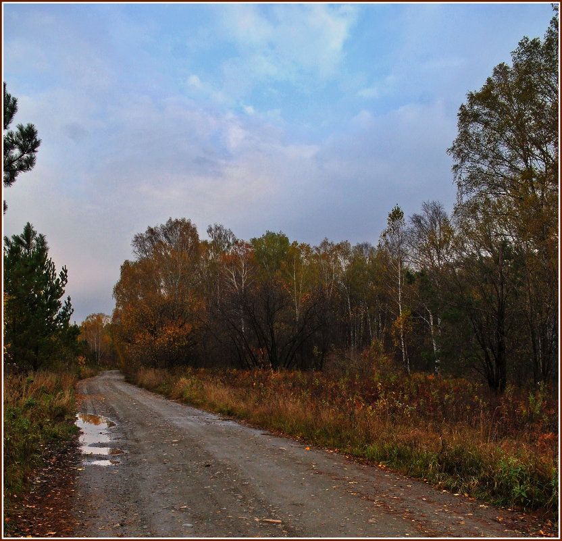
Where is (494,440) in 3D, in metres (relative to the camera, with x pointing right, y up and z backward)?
(3.81, -3.02, -7.76)

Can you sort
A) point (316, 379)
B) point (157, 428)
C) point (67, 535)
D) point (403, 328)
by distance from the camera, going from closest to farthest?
point (67, 535)
point (157, 428)
point (316, 379)
point (403, 328)

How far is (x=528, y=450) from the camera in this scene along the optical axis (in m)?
6.54

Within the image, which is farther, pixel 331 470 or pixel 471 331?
pixel 471 331

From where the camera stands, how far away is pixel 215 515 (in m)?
5.01

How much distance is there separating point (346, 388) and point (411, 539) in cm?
837

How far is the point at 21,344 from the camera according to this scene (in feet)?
66.7

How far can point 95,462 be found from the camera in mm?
7816

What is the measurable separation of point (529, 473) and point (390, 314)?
35.6m

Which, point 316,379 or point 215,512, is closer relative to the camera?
point 215,512

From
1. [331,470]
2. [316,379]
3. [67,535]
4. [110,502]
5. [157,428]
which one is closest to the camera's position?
[67,535]

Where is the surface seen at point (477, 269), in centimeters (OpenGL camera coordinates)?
(729, 5, -1609)

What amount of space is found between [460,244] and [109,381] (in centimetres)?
2885

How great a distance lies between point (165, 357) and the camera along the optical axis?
30375 mm

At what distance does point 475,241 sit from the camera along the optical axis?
16156 mm

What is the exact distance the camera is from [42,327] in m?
21.1

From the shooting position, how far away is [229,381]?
64.8 ft

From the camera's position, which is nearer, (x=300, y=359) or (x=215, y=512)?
(x=215, y=512)

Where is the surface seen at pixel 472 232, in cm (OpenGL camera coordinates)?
(712, 143, -1617)

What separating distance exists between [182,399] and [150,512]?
14.7 metres

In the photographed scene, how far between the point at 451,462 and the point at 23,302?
64.5 ft

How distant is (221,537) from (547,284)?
13832mm

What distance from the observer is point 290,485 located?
6199 millimetres
